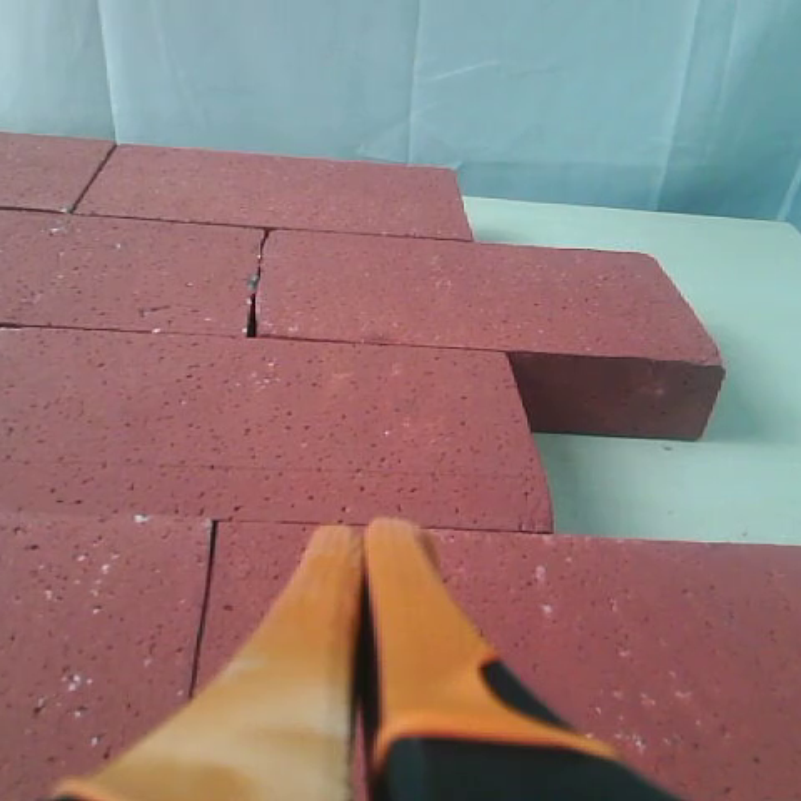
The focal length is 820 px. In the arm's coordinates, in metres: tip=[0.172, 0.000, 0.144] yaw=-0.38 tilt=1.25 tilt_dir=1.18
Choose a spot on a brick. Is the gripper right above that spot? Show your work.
Brick: pixel (613, 354)
Spot straight below the gripper: below the picture
Offset right in the picture ~ 0.130 m
Offset up in the picture ~ 0.246 m
Picture right, in the arm's axes = (cos(yaw), sin(yaw)) = (cos(-0.38), sin(-0.38)) = (0.929, -0.371)
Picture up, in the arm's axes = (-sin(yaw), cos(yaw)) = (0.371, 0.929)
Move = offset right * picture right + offset up * picture up = 0.130 * (0.929, -0.371) + 0.246 * (0.371, 0.929) = (0.212, 0.180) m
Goal = tip + move = (0.172, 0.000) + (0.212, 0.180) = (0.384, 0.180) m
Distance to move = sqrt(0.212**2 + 0.180**2) = 0.278 m
Lined up (within 0.02 m)? 0.278 >= 0.02, so no
